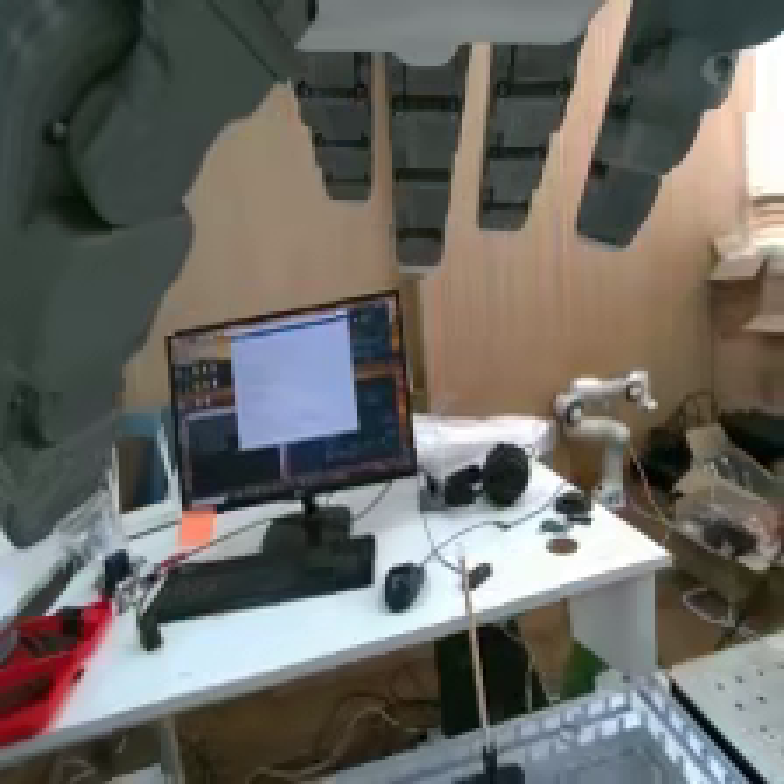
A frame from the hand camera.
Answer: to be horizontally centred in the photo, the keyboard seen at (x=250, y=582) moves right.
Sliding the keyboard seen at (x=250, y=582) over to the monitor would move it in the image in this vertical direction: up.
